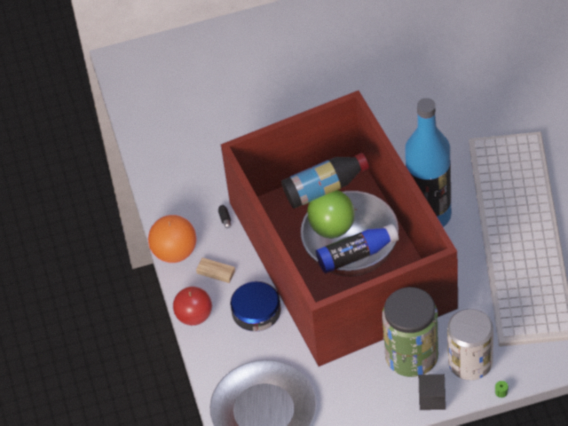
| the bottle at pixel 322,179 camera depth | 3.67 meters |
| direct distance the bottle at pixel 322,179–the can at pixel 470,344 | 0.39 meters |
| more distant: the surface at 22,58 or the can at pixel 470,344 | The surface at 22,58 |
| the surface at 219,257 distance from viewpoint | 3.79 meters |
